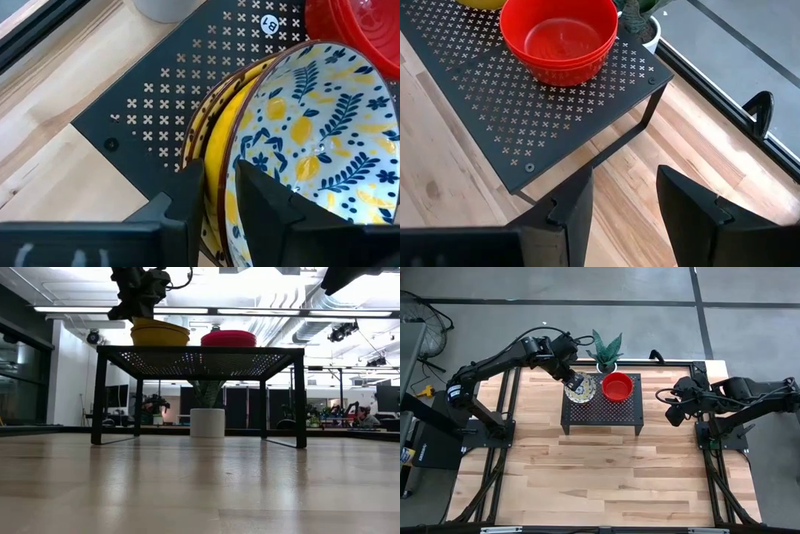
Measure the sideways offset of the top bowl @ (324, 134) from the jaws.
a) left by 67 mm
b) right by 67 mm
=> b
Along the direction of approach, how far does the top bowl @ (324, 134) lie ahead of the tips?
a) 32 mm
b) 50 mm
c) 124 mm
d) 79 mm
=> b
